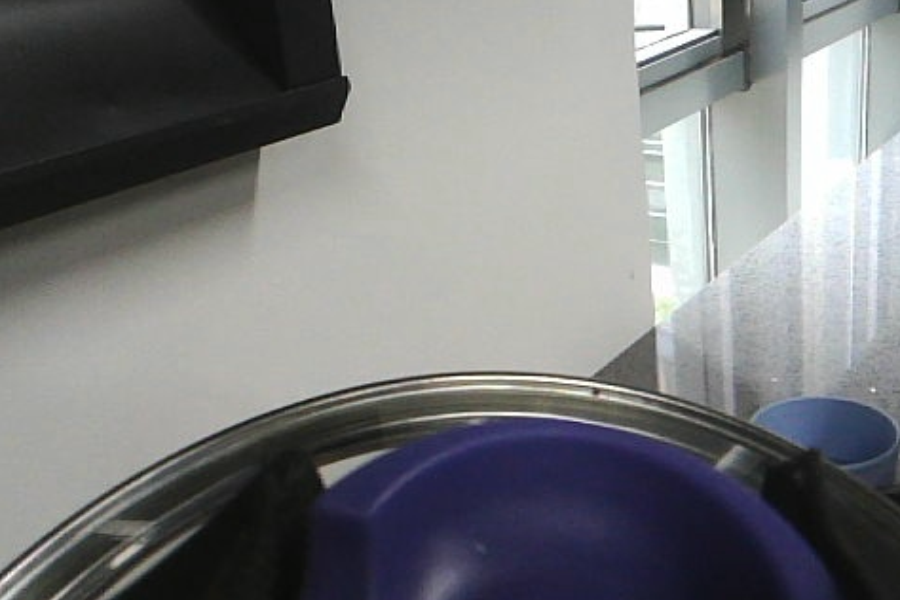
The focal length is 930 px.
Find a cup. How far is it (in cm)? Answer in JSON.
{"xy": [826, 431], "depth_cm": 57.0}
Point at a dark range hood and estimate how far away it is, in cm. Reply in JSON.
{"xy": [107, 14], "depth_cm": 39.9}
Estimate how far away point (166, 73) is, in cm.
41.4
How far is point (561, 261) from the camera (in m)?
0.76
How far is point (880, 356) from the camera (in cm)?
81.6
